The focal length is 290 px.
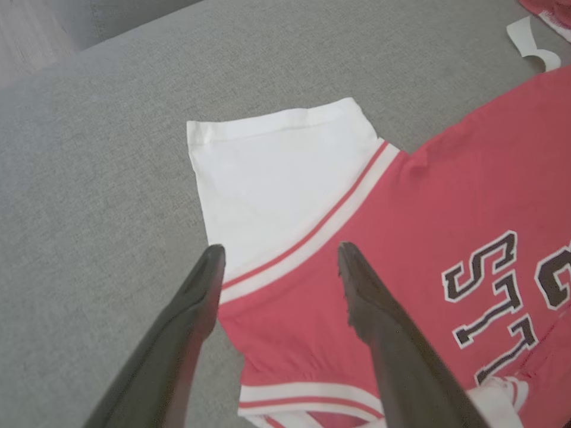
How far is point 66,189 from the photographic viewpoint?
20.4 cm

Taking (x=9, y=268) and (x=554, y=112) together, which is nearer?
(x=9, y=268)

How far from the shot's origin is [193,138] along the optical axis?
0.213 metres

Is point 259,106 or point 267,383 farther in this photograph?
point 259,106

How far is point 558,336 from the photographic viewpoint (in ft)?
0.671

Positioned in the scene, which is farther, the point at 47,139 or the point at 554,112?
the point at 554,112

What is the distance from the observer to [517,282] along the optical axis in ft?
0.677

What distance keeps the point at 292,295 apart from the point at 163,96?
189 mm

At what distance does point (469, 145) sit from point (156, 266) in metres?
0.249

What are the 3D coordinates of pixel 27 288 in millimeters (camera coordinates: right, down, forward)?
(-168, 49, 179)

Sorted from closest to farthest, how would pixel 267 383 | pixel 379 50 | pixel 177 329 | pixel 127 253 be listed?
pixel 177 329
pixel 267 383
pixel 127 253
pixel 379 50

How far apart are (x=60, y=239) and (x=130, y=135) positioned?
0.296 ft

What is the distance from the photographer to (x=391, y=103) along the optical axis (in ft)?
0.791

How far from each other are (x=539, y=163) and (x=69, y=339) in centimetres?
36.8

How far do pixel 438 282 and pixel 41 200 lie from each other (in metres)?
0.285

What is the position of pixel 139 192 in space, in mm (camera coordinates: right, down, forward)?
(-103, -15, 204)

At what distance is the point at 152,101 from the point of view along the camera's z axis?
0.770 ft

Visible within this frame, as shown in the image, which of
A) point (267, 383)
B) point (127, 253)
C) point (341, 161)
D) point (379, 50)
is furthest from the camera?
point (379, 50)

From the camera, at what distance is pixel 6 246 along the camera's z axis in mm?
189

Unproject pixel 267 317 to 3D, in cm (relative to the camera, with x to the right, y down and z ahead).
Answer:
(-1.1, 6.5, 17.8)

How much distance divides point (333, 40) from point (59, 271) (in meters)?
0.285

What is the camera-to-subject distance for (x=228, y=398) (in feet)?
0.547

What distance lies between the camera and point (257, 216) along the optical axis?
20.1cm
